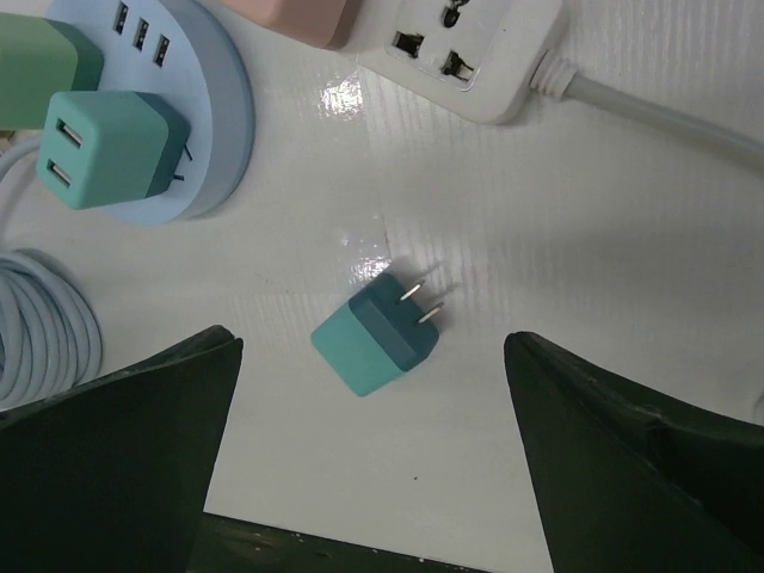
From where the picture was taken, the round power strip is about 19 centimeters away.
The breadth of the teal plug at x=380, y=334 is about 5 centimeters.
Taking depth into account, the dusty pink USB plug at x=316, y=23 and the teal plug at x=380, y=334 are 12 centimeters apart.
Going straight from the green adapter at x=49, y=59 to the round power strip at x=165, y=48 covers 4 centimeters.
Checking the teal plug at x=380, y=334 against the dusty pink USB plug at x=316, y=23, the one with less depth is the dusty pink USB plug.
